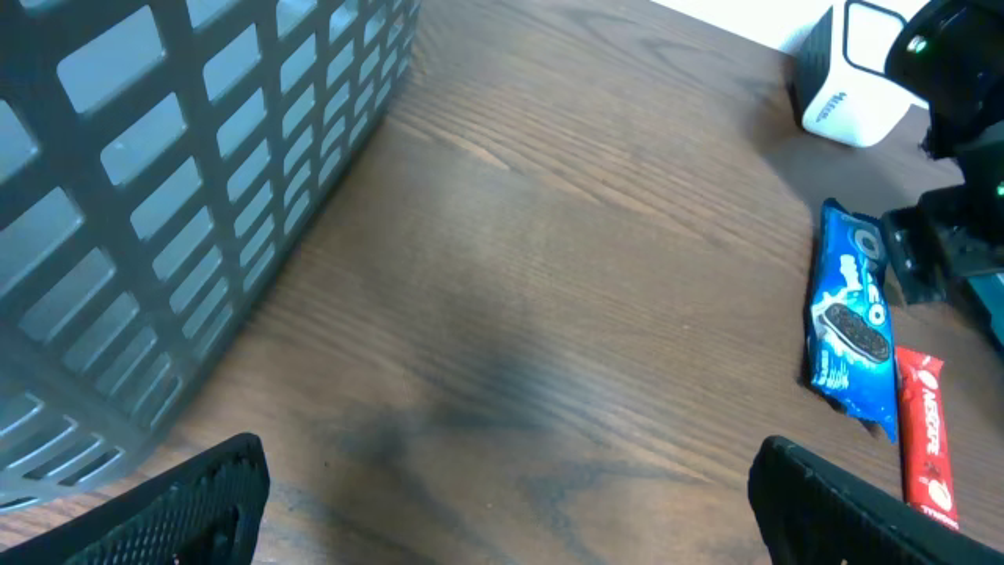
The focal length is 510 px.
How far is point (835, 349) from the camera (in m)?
0.337
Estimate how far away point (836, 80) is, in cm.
46.4
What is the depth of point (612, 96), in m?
0.464
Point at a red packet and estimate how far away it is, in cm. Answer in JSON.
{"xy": [929, 492], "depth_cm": 30.6}
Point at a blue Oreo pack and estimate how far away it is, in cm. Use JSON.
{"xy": [852, 361], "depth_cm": 33.3}
